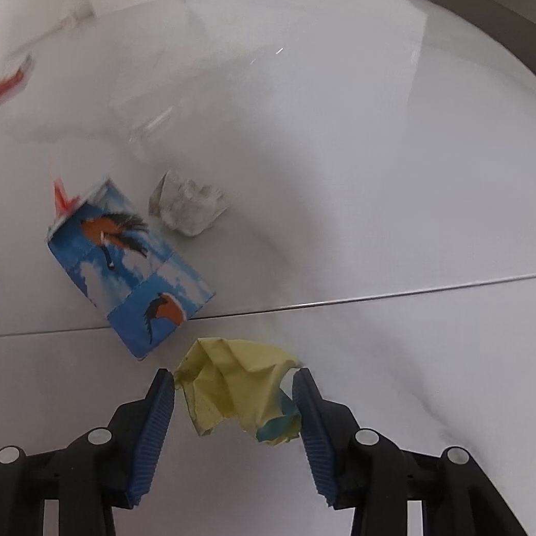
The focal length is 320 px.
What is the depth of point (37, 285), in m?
0.192
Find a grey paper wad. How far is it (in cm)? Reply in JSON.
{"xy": [190, 206], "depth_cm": 16.9}
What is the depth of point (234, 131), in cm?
21.7
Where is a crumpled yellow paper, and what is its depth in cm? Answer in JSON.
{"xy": [239, 385], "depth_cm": 10.4}
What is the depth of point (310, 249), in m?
0.173
